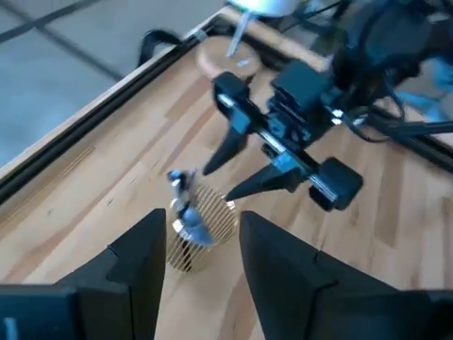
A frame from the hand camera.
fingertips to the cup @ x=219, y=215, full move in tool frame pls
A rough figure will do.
Move 4 centimetres right, 12 centimetres down and 24 centimetres forward.
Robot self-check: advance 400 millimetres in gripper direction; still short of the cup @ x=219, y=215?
No.
